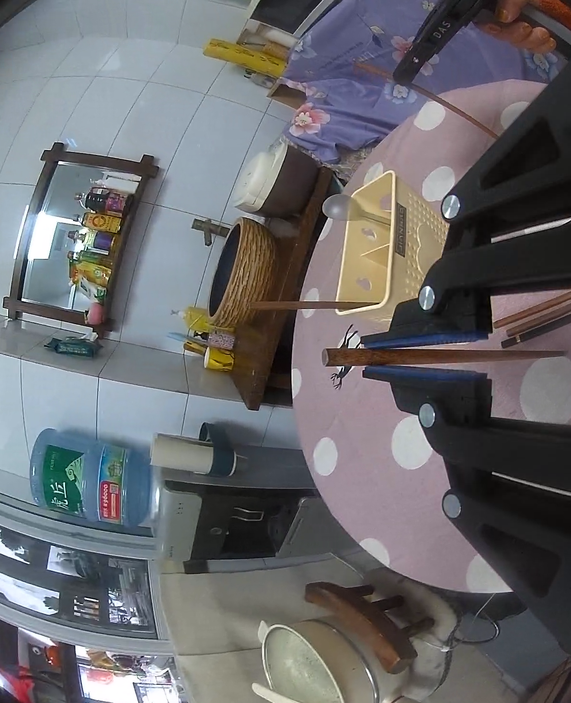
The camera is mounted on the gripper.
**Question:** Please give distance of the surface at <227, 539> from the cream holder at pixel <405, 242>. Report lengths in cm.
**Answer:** 93.6 cm.

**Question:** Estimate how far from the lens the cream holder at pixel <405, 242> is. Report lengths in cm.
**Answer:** 22.6 cm.

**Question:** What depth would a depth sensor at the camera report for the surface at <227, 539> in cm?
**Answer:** 78.7 cm.

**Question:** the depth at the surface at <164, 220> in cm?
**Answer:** 105.2 cm.

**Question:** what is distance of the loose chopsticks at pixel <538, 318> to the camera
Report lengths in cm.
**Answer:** 20.8 cm.

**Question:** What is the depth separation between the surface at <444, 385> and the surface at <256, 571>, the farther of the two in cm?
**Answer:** 71.8 cm.

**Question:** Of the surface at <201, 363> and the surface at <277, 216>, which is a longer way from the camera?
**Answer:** The surface at <201, 363>.

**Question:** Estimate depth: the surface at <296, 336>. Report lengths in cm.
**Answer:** 68.8 cm.

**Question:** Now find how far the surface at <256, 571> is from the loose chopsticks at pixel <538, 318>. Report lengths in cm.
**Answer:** 103.1 cm.

